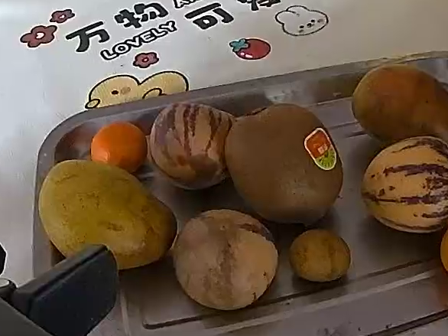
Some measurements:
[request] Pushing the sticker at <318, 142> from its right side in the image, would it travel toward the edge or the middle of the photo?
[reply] the middle
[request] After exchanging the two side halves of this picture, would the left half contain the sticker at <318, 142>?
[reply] yes
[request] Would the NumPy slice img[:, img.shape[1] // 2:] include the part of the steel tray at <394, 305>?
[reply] yes
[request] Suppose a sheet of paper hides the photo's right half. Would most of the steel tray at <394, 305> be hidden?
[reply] yes
